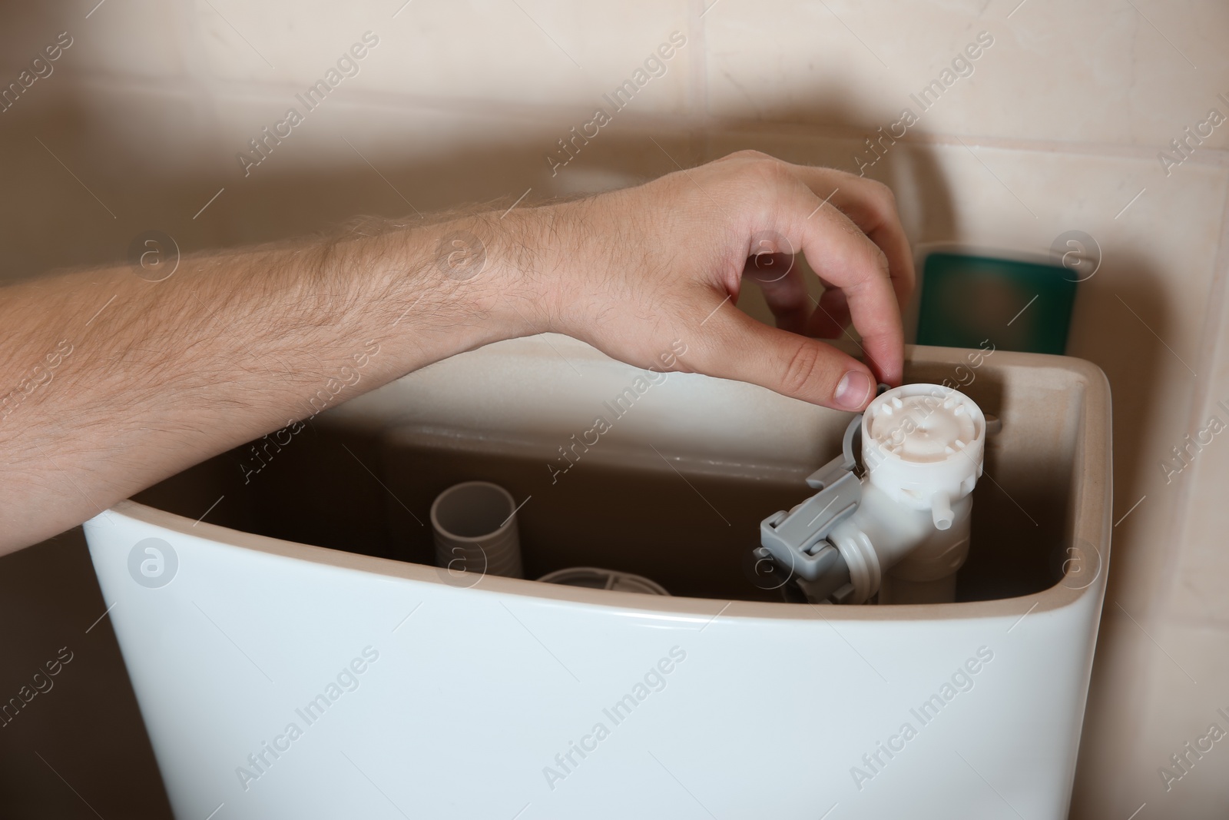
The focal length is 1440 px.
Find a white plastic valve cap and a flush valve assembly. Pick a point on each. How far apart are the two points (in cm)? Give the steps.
White plastic valve cap: pixel (925, 446), depth ≈ 46.5 cm
Flush valve assembly: pixel (886, 504), depth ≈ 47.4 cm
Difference in the image plane ≈ 2.2 cm
Depth difference = 47.4 − 46.5 = 0.9 cm
Straight-line distance = √(difference in the image plane² + depth difference²) = √(2.2² + 0.9²) = 2.4 cm
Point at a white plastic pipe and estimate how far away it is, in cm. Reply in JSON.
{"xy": [477, 530], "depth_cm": 56.7}
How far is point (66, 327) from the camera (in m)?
0.537
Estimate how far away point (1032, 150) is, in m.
0.542
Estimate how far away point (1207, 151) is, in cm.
52.2
